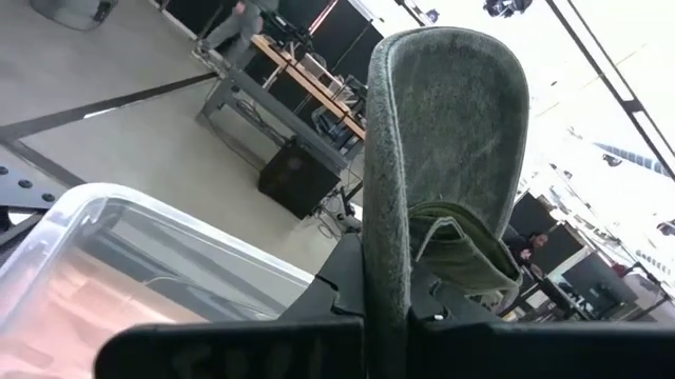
Operator: Camera-to-pixel (239, 234) range, in centimetres? Leave out the unit.
Robot: 204
Operator: Farther one, pixel (91, 37) or pixel (111, 191)?
Robot: pixel (91, 37)
Operator: Guess how far pixel (238, 225) is from the lens. Give it in centimetres. Leave out the unit.
Robot: 209
Operator: Estimate, in the real 3D scene, the distance from pixel (239, 234) to pixel (111, 191). Give it in centimetres. Leave out the unit.
Robot: 192
Operator: How far is pixel (108, 80) from pixel (238, 225), in centimetres? Leave out the unit.
Robot: 129
Operator: Say how far pixel (91, 37) is from pixel (263, 86). Give it in centimetres. Leave out the unit.
Robot: 124
Operator: Tell me: pixel (263, 86) or pixel (108, 80), which is nearer the camera?
Robot: pixel (108, 80)
